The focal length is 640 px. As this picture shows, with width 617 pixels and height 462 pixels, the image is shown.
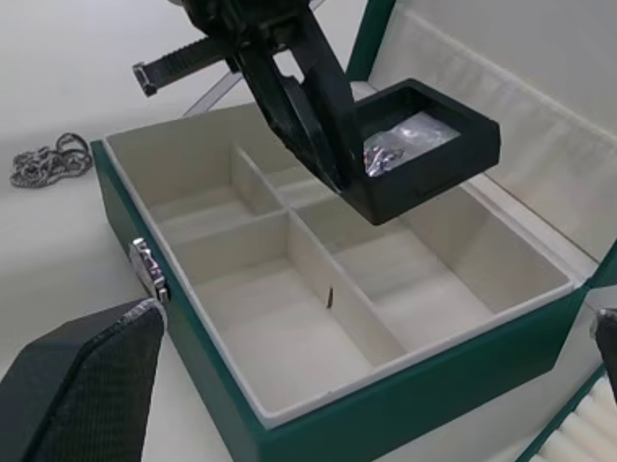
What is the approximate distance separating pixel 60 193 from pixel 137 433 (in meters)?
0.358

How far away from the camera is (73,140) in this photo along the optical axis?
463 mm

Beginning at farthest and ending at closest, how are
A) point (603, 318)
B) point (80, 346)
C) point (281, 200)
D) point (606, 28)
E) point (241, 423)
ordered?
point (281, 200) > point (606, 28) > point (241, 423) > point (603, 318) > point (80, 346)

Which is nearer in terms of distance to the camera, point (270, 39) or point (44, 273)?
point (270, 39)

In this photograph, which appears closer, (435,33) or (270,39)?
(270,39)

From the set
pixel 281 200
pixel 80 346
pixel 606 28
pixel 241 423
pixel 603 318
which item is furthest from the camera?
pixel 281 200

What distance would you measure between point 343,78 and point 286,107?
0.087 feet

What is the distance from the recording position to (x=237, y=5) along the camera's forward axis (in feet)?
0.806

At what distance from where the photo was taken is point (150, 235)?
0.300 meters

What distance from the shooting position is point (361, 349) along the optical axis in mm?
315

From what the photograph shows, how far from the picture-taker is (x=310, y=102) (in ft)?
0.861

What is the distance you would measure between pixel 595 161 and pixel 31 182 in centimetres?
33.6

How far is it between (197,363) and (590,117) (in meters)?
0.219

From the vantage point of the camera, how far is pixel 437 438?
28.6 cm

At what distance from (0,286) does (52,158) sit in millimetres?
119

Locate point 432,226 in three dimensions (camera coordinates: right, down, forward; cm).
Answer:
(7.2, -0.2, 36.9)

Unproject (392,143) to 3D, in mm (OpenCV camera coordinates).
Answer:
(38, -39, 291)

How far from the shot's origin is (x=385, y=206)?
264 millimetres

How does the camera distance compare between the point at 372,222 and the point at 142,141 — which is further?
the point at 142,141

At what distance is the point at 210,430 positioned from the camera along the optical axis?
286 mm

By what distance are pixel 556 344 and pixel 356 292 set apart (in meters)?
0.099

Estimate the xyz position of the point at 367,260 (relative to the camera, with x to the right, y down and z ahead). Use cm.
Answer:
(3.3, 1.7, 36.3)

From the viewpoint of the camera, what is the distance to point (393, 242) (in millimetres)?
376
